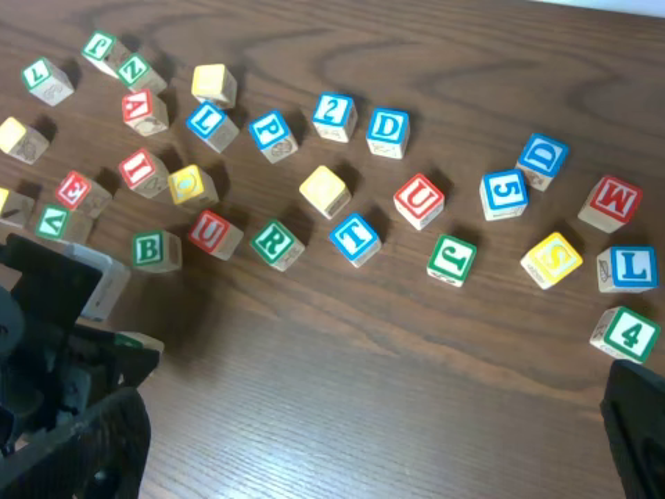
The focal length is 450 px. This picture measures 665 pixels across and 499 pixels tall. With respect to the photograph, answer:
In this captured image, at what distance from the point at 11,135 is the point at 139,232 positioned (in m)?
0.168

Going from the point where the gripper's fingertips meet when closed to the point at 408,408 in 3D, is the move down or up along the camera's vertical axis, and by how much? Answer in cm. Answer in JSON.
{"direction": "down", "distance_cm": 9.1}

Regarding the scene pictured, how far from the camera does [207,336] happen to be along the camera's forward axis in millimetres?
404

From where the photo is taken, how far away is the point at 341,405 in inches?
14.36

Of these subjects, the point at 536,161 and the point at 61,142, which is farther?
the point at 61,142

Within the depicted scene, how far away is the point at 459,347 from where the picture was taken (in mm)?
353

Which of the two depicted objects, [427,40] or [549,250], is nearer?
[549,250]

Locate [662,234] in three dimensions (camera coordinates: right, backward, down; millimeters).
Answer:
(262, -337, -12)

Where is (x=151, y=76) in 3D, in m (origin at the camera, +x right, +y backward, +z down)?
(-0.179, -0.456, -0.172)

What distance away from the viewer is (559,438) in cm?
32.3

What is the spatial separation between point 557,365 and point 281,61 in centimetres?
37.4

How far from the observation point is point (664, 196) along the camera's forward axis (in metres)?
0.343

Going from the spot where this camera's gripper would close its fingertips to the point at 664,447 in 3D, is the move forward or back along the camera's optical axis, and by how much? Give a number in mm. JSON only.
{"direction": "back", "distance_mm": 21}

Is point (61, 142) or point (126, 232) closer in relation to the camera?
point (126, 232)

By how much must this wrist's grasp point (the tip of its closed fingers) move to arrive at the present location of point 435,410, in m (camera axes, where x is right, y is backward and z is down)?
(0.075, -0.252, 0.092)

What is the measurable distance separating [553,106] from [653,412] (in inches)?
14.49

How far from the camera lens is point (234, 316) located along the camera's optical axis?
1.319ft

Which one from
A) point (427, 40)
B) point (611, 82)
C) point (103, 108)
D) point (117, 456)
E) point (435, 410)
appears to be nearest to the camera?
point (117, 456)

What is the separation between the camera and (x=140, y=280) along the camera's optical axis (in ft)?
1.413

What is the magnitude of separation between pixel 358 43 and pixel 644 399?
42.7 centimetres

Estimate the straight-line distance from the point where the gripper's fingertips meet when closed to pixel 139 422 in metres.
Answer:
0.046

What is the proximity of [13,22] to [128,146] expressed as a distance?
0.244 meters

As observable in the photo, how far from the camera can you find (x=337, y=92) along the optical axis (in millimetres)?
430

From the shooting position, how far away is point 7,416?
10.56 inches

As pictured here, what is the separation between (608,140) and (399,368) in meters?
0.259

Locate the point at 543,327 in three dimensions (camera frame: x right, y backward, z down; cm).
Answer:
(16.6, -34.2, 6.1)

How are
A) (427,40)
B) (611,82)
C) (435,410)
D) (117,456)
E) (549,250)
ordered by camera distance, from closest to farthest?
(117,456), (549,250), (435,410), (611,82), (427,40)
